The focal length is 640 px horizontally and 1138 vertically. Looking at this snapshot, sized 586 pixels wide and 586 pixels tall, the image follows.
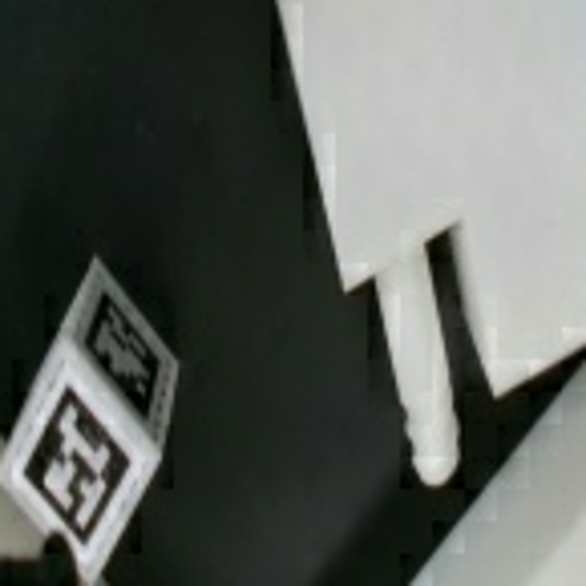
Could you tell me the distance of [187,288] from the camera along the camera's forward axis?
0.188 meters

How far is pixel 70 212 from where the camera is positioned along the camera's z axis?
182mm

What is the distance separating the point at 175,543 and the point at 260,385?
4.1 centimetres

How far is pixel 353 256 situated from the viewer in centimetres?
15.6

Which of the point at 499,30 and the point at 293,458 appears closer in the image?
the point at 499,30

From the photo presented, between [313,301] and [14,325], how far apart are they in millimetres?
87

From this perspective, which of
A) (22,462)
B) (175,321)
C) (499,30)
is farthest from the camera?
(175,321)

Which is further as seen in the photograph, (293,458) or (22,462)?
(293,458)

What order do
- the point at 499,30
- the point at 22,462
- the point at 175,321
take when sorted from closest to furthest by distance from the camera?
the point at 499,30 < the point at 22,462 < the point at 175,321

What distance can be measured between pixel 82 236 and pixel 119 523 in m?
0.047

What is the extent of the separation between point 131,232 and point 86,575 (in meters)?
0.054

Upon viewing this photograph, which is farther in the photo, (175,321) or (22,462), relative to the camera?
(175,321)

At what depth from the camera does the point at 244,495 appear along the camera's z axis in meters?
0.203

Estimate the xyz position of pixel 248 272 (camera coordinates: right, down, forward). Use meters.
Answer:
(-0.013, -0.003, 0.187)

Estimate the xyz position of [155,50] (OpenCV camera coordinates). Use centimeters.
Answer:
(-3.7, -3.7, 17.2)

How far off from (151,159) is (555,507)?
12.7cm

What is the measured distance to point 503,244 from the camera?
0.155 meters

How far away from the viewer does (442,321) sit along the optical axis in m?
0.193

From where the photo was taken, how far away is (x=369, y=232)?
154 millimetres

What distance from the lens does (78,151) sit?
7.01 inches

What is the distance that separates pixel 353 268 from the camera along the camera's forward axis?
15.6cm

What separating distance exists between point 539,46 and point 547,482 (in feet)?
0.259

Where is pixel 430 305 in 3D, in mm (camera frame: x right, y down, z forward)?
(37, 2, 170)
